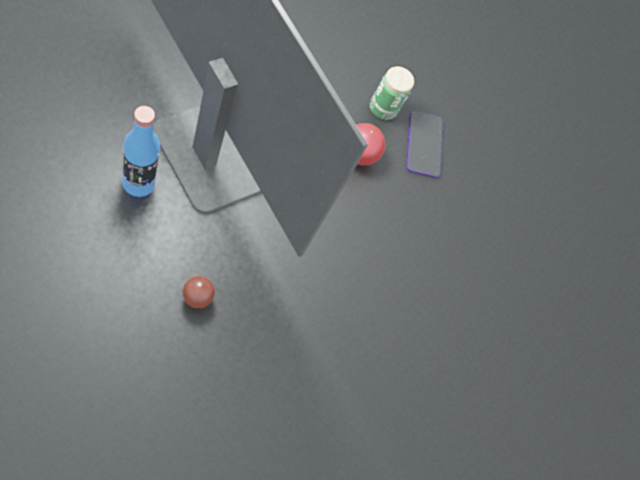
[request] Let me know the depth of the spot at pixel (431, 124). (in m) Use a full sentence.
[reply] Looking through the camera, the spot at pixel (431, 124) is about 1.6 metres away.
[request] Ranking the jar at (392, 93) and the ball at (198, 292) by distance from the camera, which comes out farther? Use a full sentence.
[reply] Out of the jar at (392, 93) and the ball at (198, 292), the one further from the camera is the jar.
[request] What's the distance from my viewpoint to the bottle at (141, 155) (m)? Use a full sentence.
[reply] In camera coordinates, the bottle at (141, 155) has a depth of 1.3 metres.
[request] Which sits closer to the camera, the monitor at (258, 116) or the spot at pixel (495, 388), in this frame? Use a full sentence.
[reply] Of the monitor at (258, 116) and the spot at pixel (495, 388), nearest the camera position is the monitor at (258, 116).
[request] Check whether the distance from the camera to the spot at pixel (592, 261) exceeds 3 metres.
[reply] Nope.
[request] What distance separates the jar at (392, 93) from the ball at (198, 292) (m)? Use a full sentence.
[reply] The distance separating the jar at (392, 93) and the ball at (198, 292) is roughly 0.6 metres.
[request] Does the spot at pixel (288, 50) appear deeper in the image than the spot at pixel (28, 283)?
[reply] Nope.
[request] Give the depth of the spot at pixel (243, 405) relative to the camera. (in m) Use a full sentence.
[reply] In camera coordinates, the spot at pixel (243, 405) has a depth of 1.3 metres.
